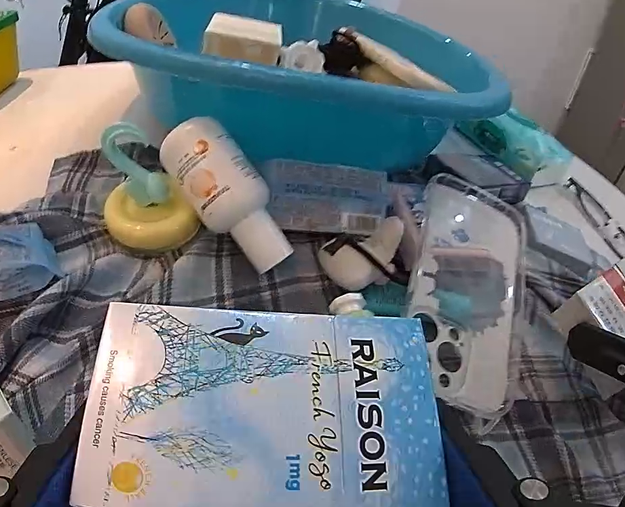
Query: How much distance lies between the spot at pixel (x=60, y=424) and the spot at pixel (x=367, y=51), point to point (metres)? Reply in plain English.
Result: My estimate is 0.355 m.
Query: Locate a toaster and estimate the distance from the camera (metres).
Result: No toaster in view, so I can't say.
